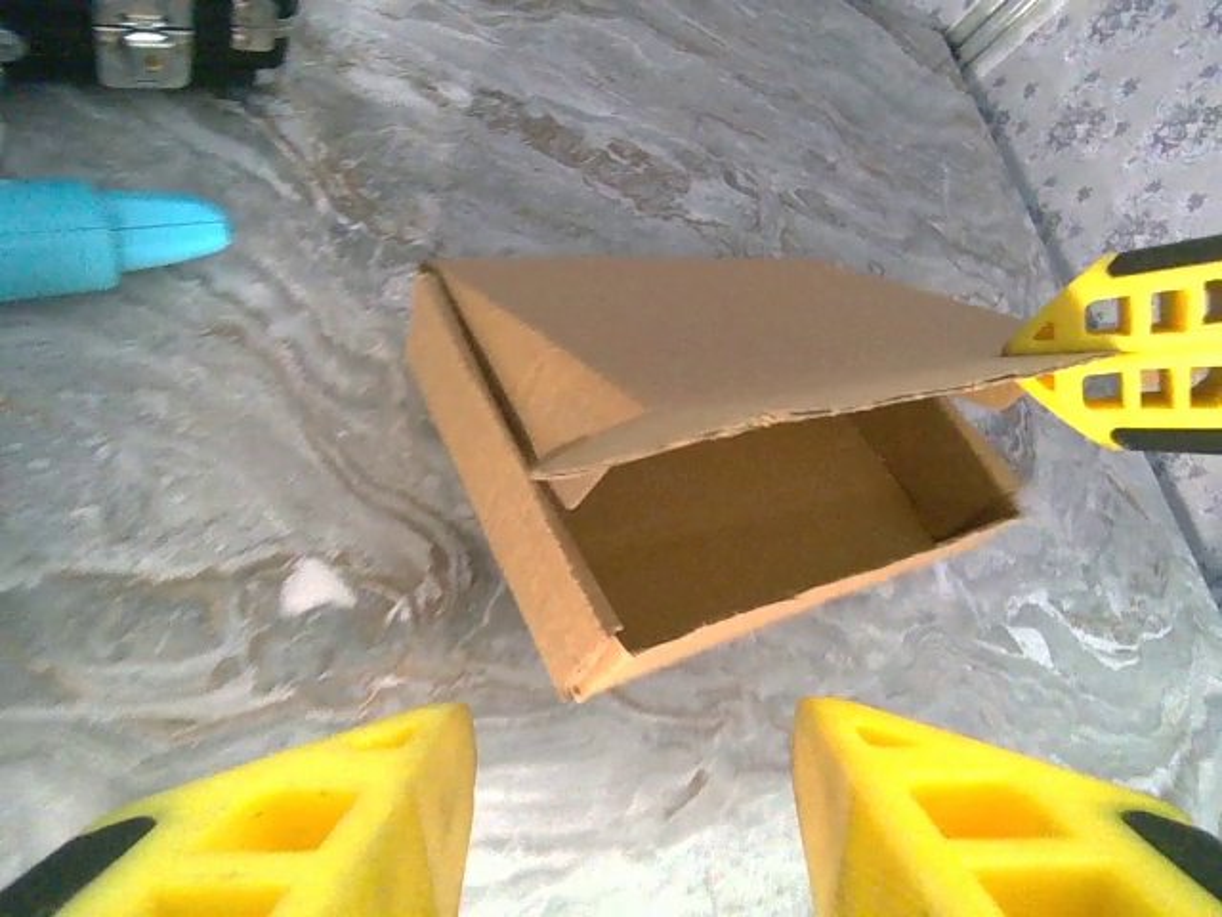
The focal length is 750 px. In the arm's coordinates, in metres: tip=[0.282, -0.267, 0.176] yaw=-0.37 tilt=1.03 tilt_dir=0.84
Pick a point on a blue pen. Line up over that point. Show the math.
Blue pen: at (73, 237)
Where the gripper would land: (349, 801)
Offset right in the image ≈ -0.107 m
Offset up in the image ≈ 0.140 m
Image right, in the arm's axes = (cos(yaw), sin(yaw)) = (cos(-0.37), sin(-0.37)) = (0.932, -0.362)
Image up, in the arm's axes = (-sin(yaw), cos(yaw)) = (0.362, 0.932)
Move = offset right × image right + offset up × image up = -0.107 × (0.932, -0.362) + 0.140 × (0.362, 0.932) = (-0.049, 0.169) m
Goal = tip + move = (0.282, -0.267) + (-0.049, 0.169) = (0.233, -0.098) m
Distance to move = √((-0.049)² + 0.169²) = 0.176 m
Lined up before the move (within 0.02 m)? 0.176 ≥ 0.02, so no
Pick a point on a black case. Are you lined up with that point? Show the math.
Black case: at (48, 52)
Where the gripper would land: (349, 801)
Offset right in the image ≈ -0.132 m
Offset up in the image ≈ 0.205 m
Image right, in the arm's axes = (cos(yaw), sin(yaw)) = (cos(-0.37), sin(-0.37)) = (0.932, -0.362)
Image up, in the arm's axes = (-sin(yaw), cos(yaw)) = (0.362, 0.932)
Move = offset right × image right + offset up × image up = -0.132 × (0.932, -0.362) + 0.205 × (0.362, 0.932) = (-0.049, 0.239) m
Goal = tip + move = (0.282, -0.267) + (-0.049, 0.239) = (0.233, -0.028) m
Distance to move = √((-0.049)² + 0.239²) = 0.244 m
Lined up (within 0.02 m)? 0.244 ≥ 0.02, so no
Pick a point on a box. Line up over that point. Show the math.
Box: at (778, 463)
Where the gripper would land: (349, 801)
Offset right in the image ≈ 0.148 m
Offset up in the image ≈ 0.136 m
Image right, in the arm's axes = (cos(yaw), sin(yaw)) = (cos(-0.37), sin(-0.37)) = (0.932, -0.362)
Image up, in the arm's axes = (-sin(yaw), cos(yaw)) = (0.362, 0.932)
Move = offset right × image right + offset up × image up = 0.148 × (0.932, -0.362) + 0.136 × (0.362, 0.932) = (0.187, 0.073) m
Goal = tip + move = (0.282, -0.267) + (0.187, 0.073) = (0.469, -0.194) m
Distance to move = √(0.187² + 0.073²) = 0.201 m
Lined up before the move (within 0.02 m)? 0.201 ≥ 0.02, so no
